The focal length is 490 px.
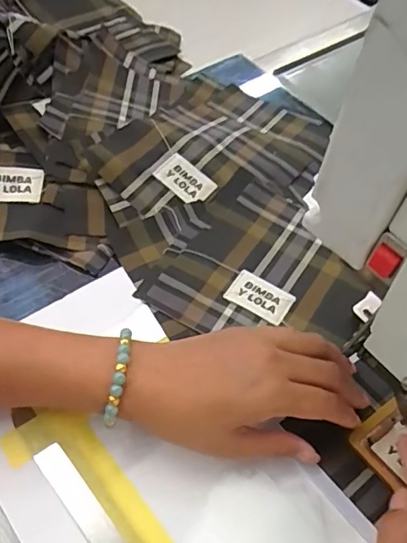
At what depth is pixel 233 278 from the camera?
407 millimetres

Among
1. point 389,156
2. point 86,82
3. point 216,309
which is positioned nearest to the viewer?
point 389,156

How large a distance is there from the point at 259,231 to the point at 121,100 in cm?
19.5

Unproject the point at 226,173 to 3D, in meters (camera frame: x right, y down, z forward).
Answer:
(0.021, -0.085, 0.483)

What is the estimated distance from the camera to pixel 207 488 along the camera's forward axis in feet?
0.975

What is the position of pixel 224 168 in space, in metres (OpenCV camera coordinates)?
(0.019, -0.091, 0.487)

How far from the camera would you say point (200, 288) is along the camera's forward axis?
0.396 meters

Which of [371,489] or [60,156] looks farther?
[60,156]

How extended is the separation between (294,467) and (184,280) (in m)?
0.169

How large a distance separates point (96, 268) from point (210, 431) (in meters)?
0.180

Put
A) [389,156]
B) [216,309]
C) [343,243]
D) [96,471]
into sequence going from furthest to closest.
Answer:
[216,309] → [96,471] → [343,243] → [389,156]

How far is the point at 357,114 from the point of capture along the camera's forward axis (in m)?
0.237

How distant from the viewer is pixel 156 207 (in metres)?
0.442

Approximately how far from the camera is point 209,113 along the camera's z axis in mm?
553

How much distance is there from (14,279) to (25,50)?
0.746ft

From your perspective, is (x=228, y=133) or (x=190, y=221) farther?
(x=228, y=133)

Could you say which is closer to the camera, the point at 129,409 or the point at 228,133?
the point at 129,409

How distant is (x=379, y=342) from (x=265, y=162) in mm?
273

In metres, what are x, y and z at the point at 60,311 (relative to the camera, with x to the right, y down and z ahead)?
(-0.112, 0.032, 0.379)

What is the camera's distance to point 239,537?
0.911ft

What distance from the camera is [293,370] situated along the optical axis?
0.966ft

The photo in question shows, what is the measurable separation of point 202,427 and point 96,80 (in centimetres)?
38.2

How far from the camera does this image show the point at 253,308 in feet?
1.278
